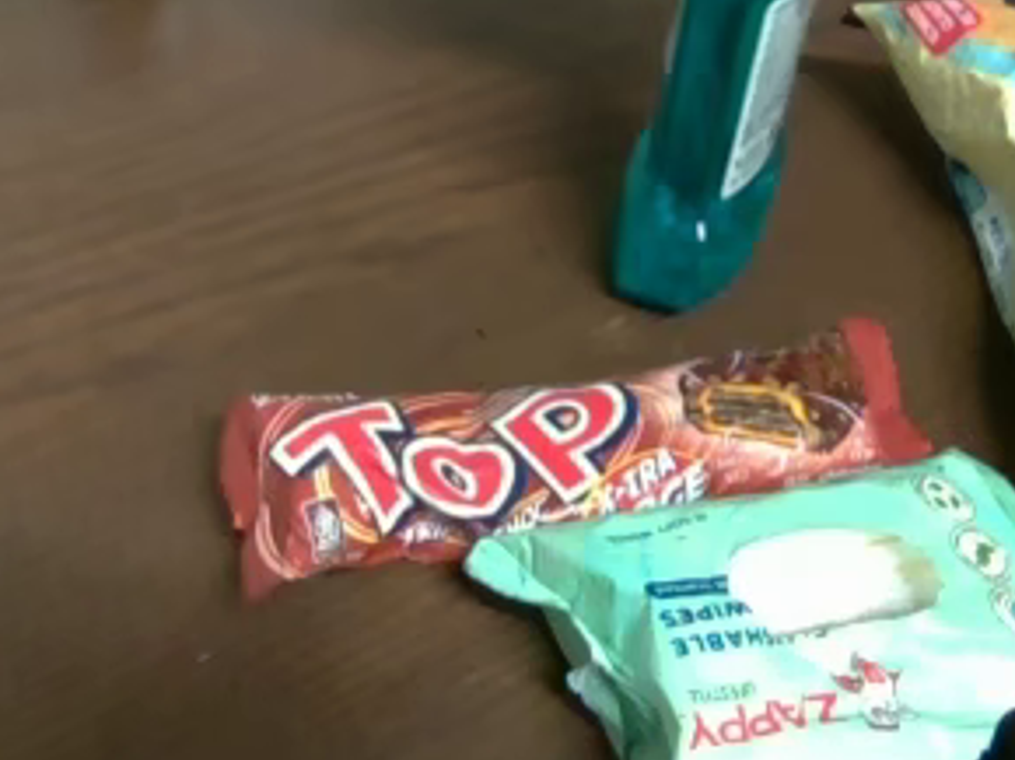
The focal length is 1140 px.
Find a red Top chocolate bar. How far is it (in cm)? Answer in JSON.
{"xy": [365, 478], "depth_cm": 25.6}
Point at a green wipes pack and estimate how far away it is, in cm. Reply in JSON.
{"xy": [810, 632], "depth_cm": 21.7}
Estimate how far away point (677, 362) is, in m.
0.29
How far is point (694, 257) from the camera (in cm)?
30.9
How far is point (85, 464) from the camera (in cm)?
28.3
